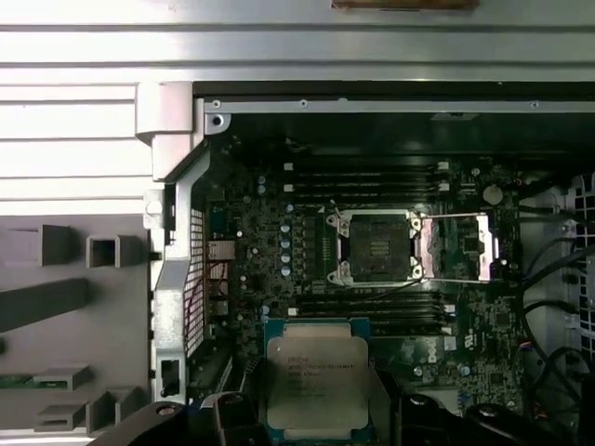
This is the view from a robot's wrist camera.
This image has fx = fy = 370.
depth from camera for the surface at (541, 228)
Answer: 381 mm.
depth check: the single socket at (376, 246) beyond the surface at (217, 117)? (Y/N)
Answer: Y.
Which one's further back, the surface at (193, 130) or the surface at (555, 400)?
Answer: The surface at (555, 400).
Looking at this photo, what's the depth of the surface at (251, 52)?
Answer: 383 mm.
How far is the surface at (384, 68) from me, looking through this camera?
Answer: 387 mm.
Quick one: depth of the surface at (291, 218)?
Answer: 359 mm.
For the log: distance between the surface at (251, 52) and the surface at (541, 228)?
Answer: 354 mm.
